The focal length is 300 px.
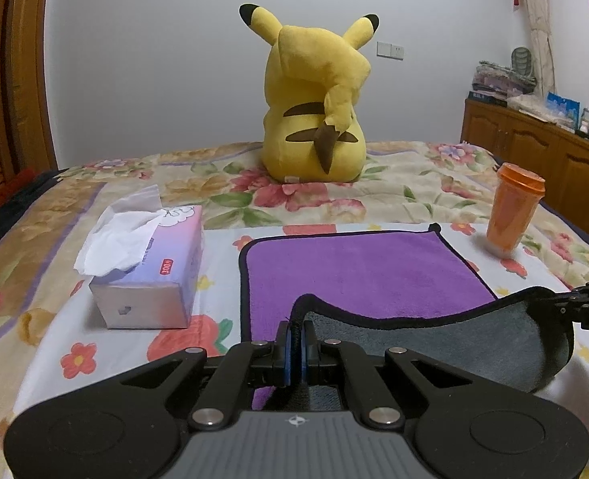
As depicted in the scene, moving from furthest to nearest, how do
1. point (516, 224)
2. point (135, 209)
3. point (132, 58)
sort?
point (132, 58) > point (516, 224) > point (135, 209)

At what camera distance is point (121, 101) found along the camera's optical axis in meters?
1.306

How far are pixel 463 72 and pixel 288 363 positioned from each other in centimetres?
210.7

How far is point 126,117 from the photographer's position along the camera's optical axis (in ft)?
4.466

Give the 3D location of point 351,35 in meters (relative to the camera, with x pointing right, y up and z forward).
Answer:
(0.142, 0.519, 0.621)

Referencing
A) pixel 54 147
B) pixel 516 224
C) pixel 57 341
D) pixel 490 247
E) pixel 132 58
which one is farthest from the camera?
pixel 54 147

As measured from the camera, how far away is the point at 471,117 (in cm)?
158.8

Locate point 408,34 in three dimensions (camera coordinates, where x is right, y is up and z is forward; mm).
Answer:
(657, 1217, 1361)

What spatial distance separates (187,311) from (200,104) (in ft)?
4.776

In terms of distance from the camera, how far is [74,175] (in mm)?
634

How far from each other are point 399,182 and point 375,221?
0.219m

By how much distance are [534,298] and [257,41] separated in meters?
1.590

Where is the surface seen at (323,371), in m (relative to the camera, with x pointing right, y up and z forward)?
(0.010, -0.045, 0.095)

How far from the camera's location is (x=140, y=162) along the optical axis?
758mm

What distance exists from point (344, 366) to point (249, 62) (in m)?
1.610

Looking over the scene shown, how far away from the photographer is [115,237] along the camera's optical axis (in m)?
0.260

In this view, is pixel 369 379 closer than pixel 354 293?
Yes

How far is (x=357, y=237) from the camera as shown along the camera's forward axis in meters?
0.409

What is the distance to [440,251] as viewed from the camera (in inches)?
15.17

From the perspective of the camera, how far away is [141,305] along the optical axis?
9.41 inches

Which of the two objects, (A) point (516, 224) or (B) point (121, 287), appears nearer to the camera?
(B) point (121, 287)

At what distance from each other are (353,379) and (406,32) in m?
1.902

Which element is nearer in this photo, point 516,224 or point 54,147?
point 516,224
